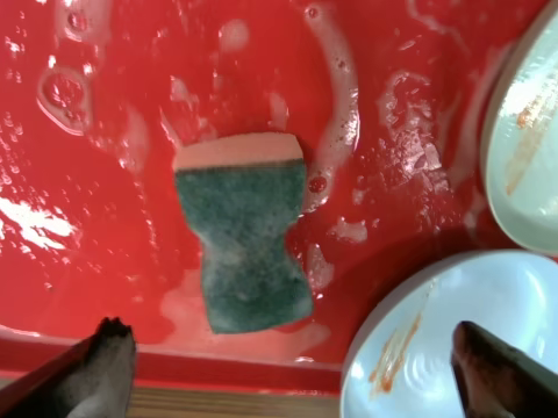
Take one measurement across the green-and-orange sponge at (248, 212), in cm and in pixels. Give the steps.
True size ≈ 9.5 cm
Edge pixels: (231, 136), (274, 327)
Apparent size = √((274 − 231)² + (327 − 136)²) = 196 px
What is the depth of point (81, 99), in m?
0.155
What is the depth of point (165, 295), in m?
0.209
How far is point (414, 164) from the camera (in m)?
0.206
